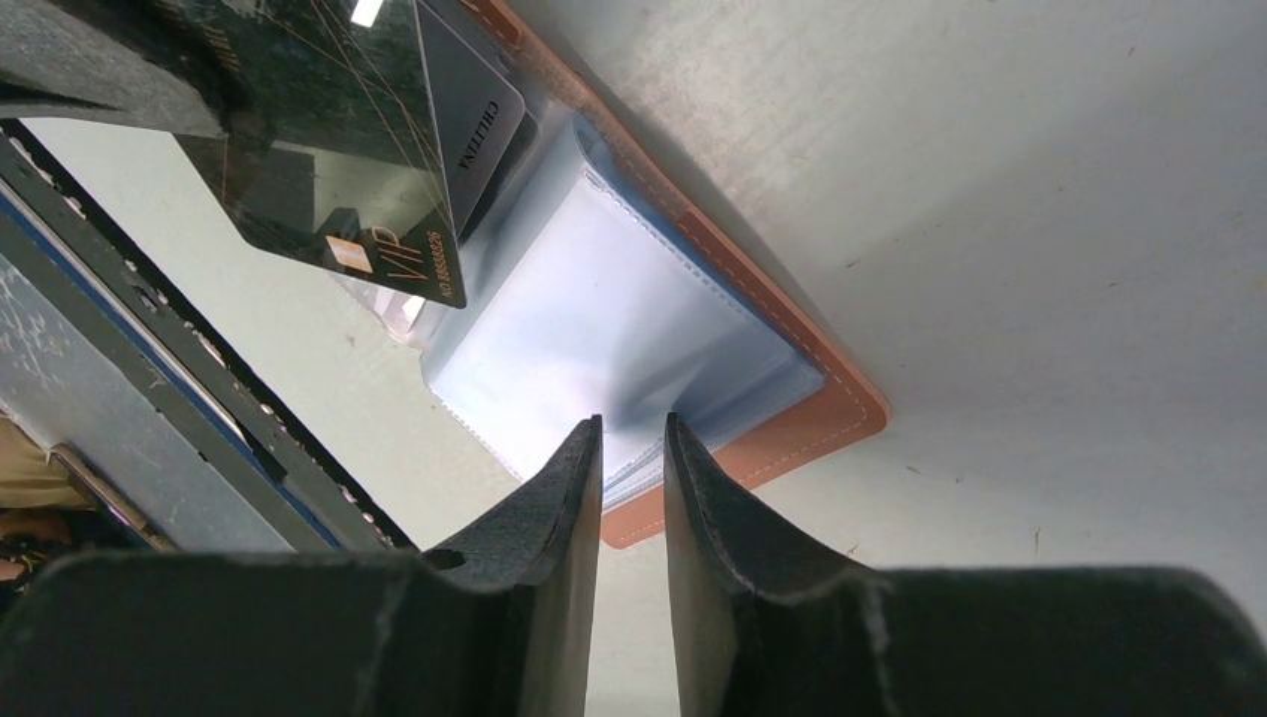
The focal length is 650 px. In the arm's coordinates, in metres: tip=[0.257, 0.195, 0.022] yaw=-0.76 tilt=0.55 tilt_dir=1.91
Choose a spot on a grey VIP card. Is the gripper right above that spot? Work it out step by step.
Grey VIP card: at (477, 103)
Going straight down, the gripper lands at: (638, 423)
Gap right in the image ≈ -0.037 m
Gap up in the image ≈ 0.068 m
Image right, in the arm's axes = (cos(yaw), sin(yaw)) = (cos(-0.76), sin(-0.76)) = (0.725, -0.689)
Image up, in the arm's axes = (-sin(yaw), cos(yaw)) = (0.689, 0.725)
Move = gap right × image right + gap up × image up = -0.037 × (0.725, -0.689) + 0.068 × (0.689, 0.725) = (0.020, 0.075) m
Goal = tip + move = (0.257, 0.195) + (0.020, 0.075) = (0.277, 0.270) m
Length of the move = √(0.020² + 0.075²) = 0.078 m
Lined up (within 0.02 m)? 0.078 ≥ 0.02, so no
